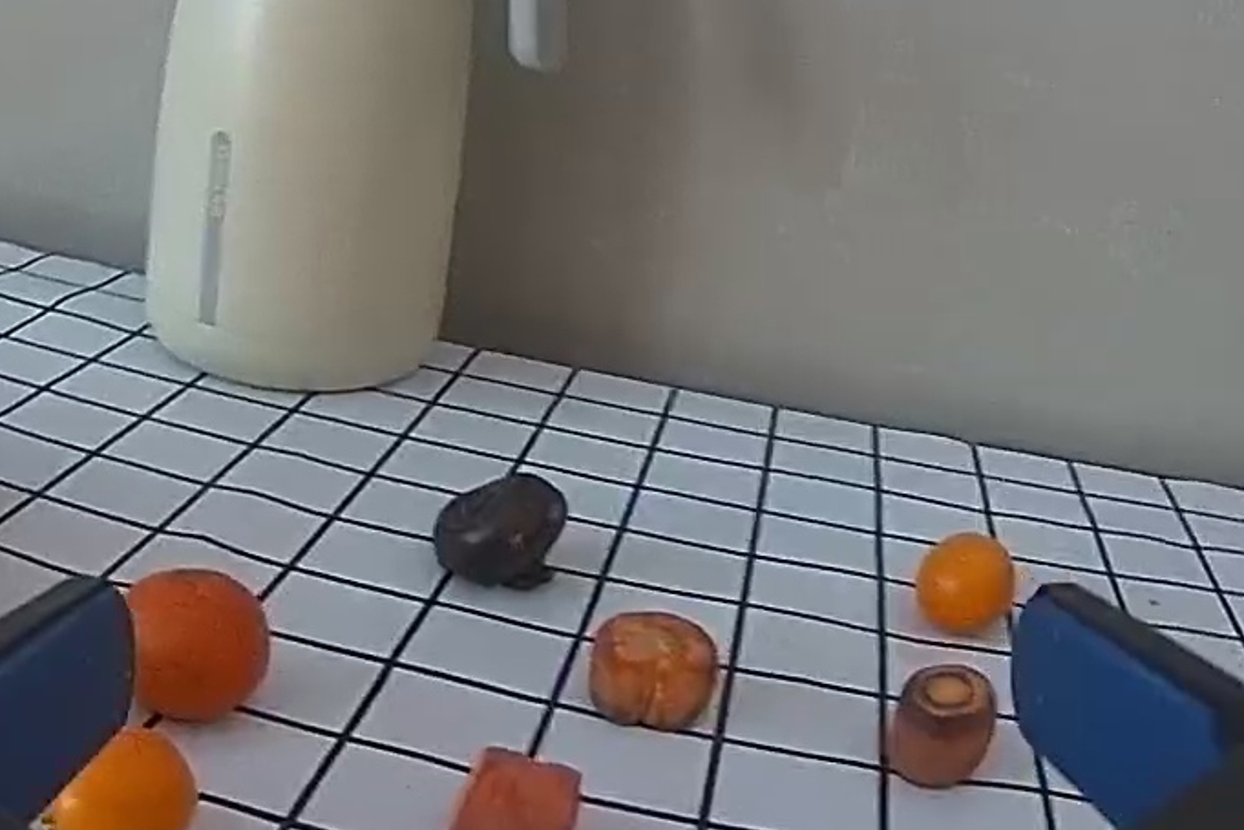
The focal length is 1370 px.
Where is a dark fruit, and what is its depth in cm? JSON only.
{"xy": [503, 527], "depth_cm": 41.6}
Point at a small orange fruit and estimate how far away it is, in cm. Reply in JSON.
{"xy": [200, 626], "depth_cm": 32.1}
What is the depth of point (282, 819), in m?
0.298
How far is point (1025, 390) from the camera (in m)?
0.634
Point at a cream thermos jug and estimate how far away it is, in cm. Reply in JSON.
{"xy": [311, 123], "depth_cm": 52.6}
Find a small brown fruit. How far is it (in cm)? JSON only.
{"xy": [656, 668], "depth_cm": 35.8}
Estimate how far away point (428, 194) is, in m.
0.562
